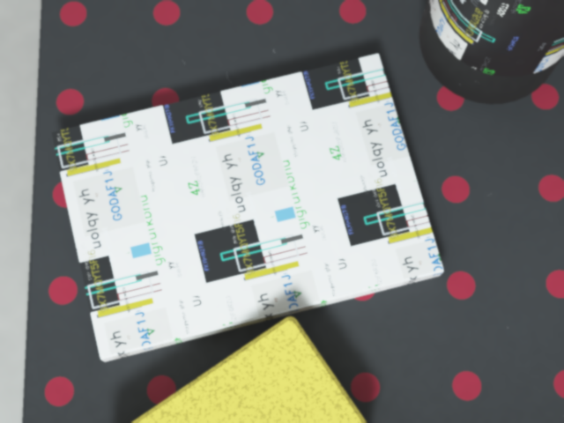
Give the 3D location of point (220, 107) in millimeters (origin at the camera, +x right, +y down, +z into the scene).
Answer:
(-31, -54, 525)

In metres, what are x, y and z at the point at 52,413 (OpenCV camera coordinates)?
(-0.112, 0.099, 0.500)

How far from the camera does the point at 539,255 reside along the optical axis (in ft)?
1.71

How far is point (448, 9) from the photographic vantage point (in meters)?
0.48

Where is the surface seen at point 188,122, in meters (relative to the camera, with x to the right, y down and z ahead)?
(-0.048, -0.046, 0.523)

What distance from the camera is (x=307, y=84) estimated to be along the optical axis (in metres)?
0.53

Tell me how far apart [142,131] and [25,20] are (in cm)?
93.1

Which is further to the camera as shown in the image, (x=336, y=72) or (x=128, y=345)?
(x=336, y=72)

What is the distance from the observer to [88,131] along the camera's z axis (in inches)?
20.52

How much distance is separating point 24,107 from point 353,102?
2.998 ft

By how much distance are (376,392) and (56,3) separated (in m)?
0.27

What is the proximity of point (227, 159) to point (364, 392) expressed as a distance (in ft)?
0.44

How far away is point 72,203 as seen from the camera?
51.2 cm

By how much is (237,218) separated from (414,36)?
14.0 cm

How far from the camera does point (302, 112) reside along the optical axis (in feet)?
1.72

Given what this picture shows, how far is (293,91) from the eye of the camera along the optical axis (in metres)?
0.53

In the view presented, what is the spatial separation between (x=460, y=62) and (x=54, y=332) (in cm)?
24.2

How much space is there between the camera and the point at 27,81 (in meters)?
1.36

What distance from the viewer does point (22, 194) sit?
132.5 cm
